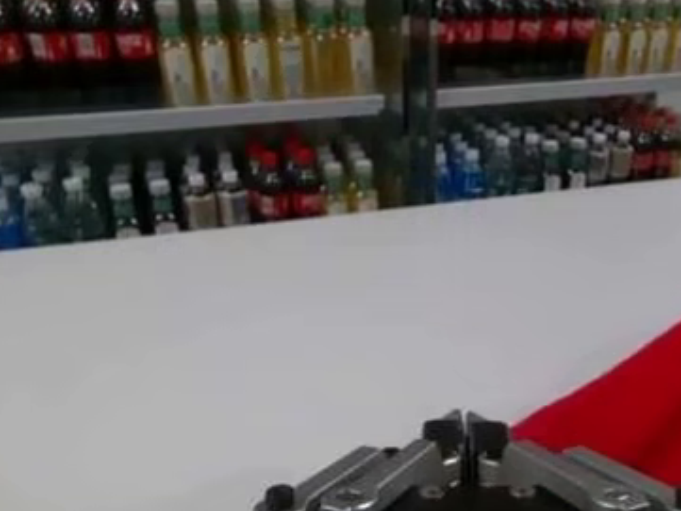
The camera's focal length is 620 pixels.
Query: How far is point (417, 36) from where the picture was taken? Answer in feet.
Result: 4.0 feet.
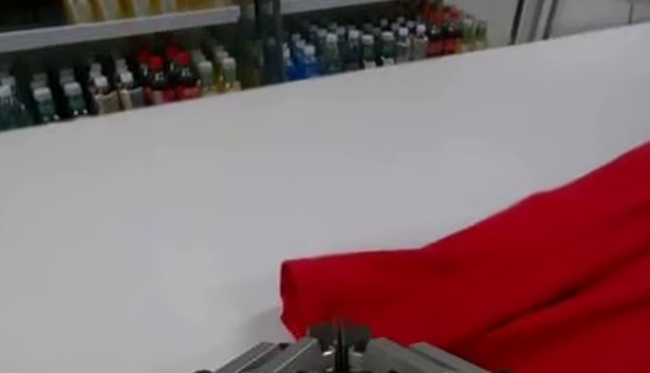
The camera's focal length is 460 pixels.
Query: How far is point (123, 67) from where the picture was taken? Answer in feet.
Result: 4.3 feet.
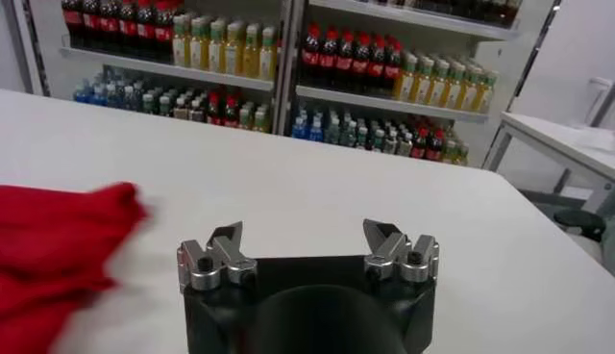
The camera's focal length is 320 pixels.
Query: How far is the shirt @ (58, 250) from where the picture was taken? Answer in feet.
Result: 0.9 feet.
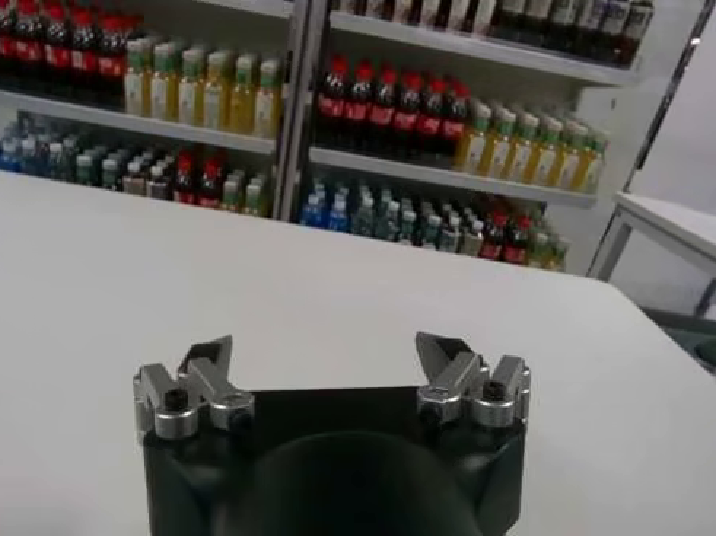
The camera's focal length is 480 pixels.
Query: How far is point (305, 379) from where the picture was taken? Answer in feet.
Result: 1.2 feet.
